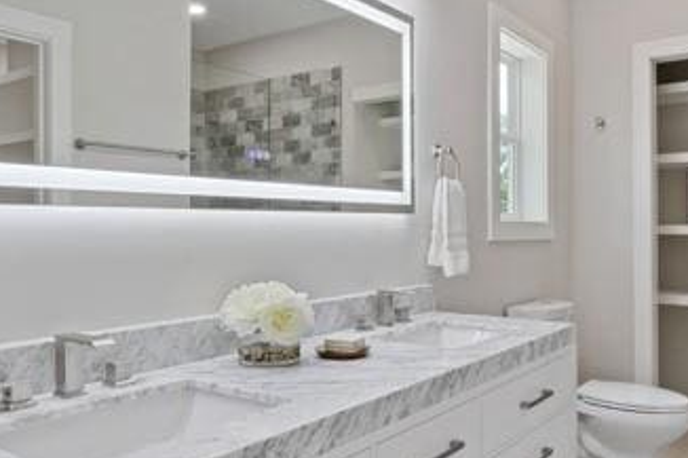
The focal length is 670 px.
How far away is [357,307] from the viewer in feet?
6.52

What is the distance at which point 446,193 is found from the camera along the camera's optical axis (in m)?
2.30

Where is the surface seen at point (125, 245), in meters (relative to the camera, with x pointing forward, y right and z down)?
(1.42, -0.45, 0.03)

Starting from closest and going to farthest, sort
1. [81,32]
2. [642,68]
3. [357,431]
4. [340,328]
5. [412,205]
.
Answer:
1. [357,431]
2. [81,32]
3. [340,328]
4. [412,205]
5. [642,68]

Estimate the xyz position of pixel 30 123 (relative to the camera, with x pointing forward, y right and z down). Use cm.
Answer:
(127, -57, -19)

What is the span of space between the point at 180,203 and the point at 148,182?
0.09m

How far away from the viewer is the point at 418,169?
232 cm

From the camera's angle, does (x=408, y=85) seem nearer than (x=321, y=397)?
No

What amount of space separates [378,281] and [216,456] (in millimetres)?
1298

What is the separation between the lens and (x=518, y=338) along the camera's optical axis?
1744 millimetres

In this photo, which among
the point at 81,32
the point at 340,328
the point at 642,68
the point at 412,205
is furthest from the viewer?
the point at 642,68

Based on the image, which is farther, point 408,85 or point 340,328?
point 408,85

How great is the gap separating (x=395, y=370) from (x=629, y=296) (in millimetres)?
2466

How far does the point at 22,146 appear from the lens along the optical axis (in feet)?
4.11

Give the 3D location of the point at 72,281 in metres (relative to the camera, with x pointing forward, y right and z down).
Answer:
(1.32, -0.51, 0.10)

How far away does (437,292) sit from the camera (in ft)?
7.97

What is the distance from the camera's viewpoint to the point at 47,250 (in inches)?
50.7

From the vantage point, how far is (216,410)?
128 centimetres

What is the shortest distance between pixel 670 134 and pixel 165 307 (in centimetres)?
326

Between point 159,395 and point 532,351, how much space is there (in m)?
0.95

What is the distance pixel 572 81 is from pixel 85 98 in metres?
2.91

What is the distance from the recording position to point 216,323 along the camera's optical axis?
154 centimetres

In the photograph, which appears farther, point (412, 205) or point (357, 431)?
point (412, 205)
